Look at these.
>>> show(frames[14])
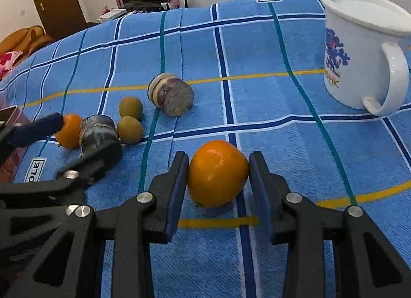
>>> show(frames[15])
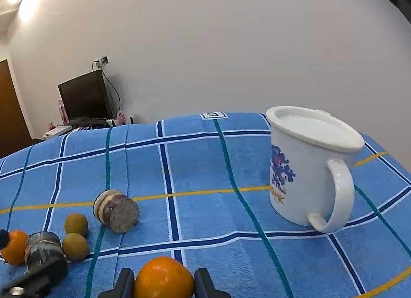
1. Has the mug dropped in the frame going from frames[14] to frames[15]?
Yes
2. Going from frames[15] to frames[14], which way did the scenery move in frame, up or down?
Up
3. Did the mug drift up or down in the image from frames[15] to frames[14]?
Up
